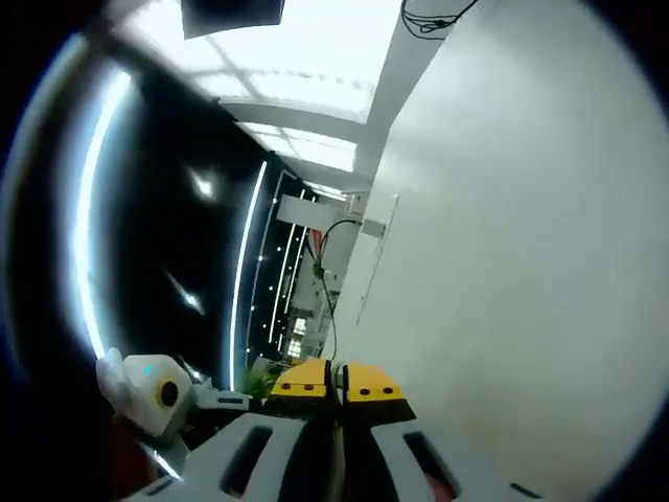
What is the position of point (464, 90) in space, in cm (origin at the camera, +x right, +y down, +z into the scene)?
(14.9, -21.3, 19.0)

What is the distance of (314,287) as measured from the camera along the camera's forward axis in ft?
16.862

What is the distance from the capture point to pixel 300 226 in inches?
211.69

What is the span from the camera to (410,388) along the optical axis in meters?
0.171

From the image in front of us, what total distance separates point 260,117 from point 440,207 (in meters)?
2.818

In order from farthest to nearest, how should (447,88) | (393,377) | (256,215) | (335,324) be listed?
(256,215), (335,324), (447,88), (393,377)

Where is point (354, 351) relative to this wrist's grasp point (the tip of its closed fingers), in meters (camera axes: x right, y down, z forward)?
(0.005, 0.138, 0.302)

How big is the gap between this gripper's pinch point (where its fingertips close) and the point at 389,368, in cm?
13.5

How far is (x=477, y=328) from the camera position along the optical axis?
11.7cm

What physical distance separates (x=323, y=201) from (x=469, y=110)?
566.9cm

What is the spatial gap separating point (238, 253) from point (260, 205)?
1.178 meters

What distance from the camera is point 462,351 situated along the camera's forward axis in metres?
0.123

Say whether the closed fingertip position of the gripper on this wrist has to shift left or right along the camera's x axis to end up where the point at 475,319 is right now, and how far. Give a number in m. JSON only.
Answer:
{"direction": "right", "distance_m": 0.071}

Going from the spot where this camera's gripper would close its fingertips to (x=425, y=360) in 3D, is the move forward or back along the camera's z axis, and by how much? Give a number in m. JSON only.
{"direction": "forward", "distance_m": 0.038}

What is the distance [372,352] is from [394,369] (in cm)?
10.1

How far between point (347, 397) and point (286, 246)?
5458 millimetres

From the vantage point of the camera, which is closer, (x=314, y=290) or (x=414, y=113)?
(x=414, y=113)

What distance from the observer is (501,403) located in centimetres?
7.3

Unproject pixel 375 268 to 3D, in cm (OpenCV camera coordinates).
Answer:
(6.1, 2.1, 46.9)

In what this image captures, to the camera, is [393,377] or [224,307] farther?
[224,307]

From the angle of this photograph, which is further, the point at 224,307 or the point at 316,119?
the point at 224,307

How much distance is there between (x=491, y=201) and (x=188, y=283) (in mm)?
3685

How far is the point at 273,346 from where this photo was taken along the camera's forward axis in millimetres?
5110

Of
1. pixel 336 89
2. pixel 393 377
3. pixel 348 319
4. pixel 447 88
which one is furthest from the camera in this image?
pixel 336 89

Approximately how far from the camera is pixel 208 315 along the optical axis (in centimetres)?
341.0

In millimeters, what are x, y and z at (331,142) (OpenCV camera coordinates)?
(-206, -1553, 2681)

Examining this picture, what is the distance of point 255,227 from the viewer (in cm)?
449.3
